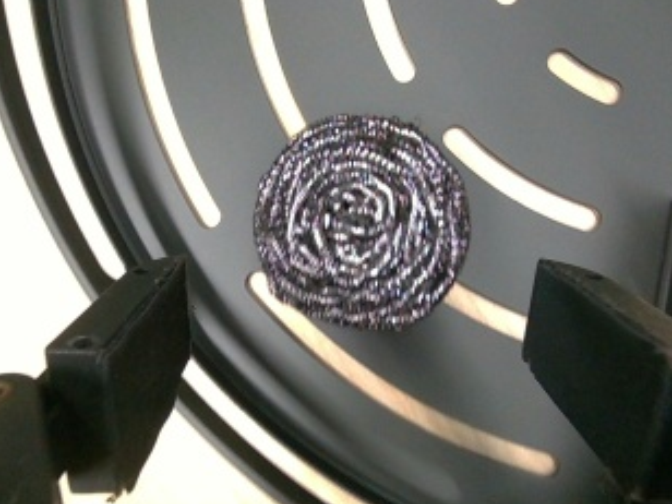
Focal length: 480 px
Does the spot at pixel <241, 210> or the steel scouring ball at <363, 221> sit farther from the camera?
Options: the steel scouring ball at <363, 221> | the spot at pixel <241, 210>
the spot at pixel <241, 210>
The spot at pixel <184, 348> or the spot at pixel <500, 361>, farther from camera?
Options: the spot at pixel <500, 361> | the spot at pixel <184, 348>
the spot at pixel <500, 361>
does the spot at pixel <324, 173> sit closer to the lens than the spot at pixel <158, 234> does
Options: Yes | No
Yes
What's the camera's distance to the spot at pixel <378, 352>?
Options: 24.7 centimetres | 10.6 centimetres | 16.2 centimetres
16.2 centimetres
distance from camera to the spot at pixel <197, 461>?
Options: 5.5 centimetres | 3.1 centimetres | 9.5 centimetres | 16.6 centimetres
16.6 centimetres
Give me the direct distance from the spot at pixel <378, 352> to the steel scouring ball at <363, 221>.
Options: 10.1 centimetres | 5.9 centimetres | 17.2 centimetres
5.9 centimetres
